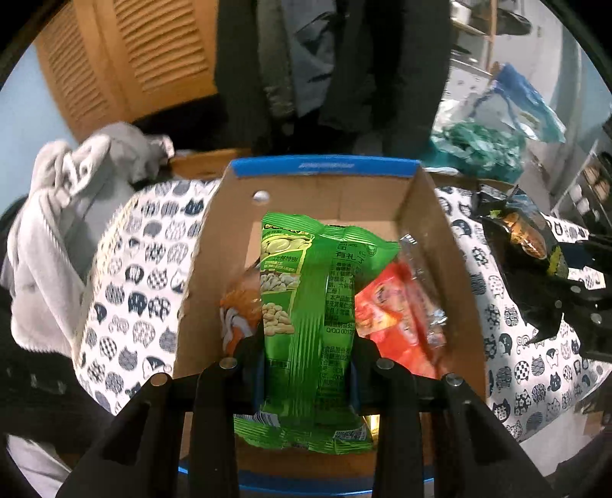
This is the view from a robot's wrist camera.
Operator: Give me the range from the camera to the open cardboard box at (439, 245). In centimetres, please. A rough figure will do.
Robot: 20
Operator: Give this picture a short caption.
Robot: Robot grippers handling snack packets
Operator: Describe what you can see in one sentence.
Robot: Black gripper fingers are at a shiny green snack packet over an open cardboard box of other packets, with another black gripper holding a dark packet on the right and clothes in the background.
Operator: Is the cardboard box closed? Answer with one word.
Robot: No
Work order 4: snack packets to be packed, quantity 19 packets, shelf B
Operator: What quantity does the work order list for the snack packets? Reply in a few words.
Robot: 19 packets
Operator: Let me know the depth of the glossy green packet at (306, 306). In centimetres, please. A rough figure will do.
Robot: 9
